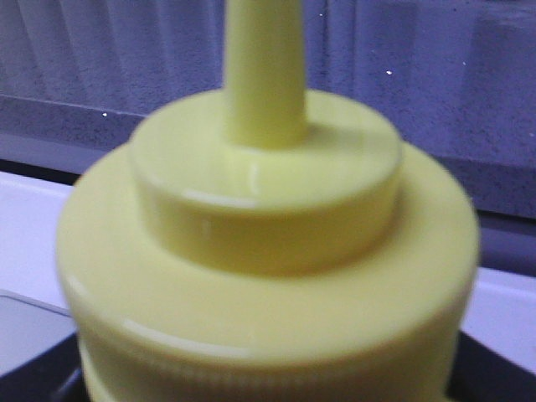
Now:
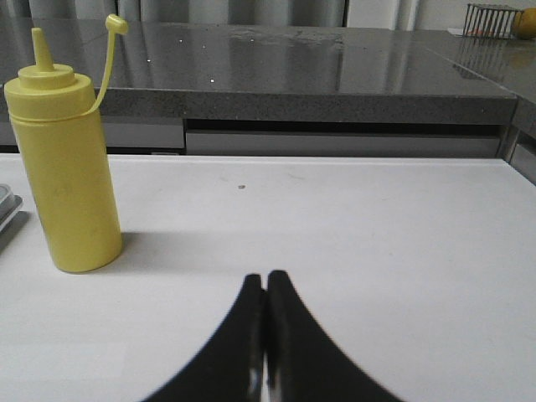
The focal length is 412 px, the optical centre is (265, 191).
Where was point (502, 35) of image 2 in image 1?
out of view
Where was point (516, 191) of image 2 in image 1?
out of view
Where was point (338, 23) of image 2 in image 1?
out of view
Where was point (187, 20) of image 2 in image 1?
out of view
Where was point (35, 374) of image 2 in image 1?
out of view
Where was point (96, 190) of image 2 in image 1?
out of view
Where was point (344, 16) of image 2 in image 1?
out of view
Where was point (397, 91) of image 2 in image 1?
out of view
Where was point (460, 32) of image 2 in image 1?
out of view
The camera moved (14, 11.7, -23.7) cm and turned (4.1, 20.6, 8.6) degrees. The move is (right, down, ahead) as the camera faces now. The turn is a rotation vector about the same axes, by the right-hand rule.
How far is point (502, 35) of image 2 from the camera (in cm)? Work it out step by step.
Same point in image 1: out of view, so can't triangulate
Depth ≈ 105.0 cm
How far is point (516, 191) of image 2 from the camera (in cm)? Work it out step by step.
Same point in image 1: out of view, so can't triangulate
Depth ≈ 52.8 cm
